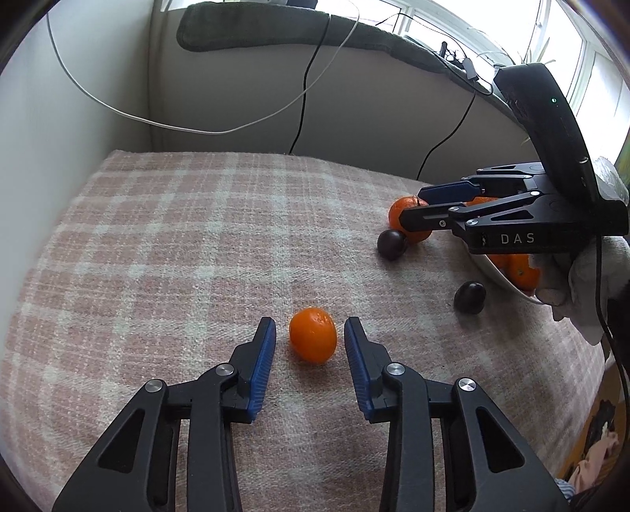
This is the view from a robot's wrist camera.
Looking at the picture, what's the actual width of the small oval orange fruit at pixel (311, 327) in mm? Just the number.
24
How far away from the viewer does the small oval orange fruit at pixel (311, 327) sit in mm? Just the number.
112
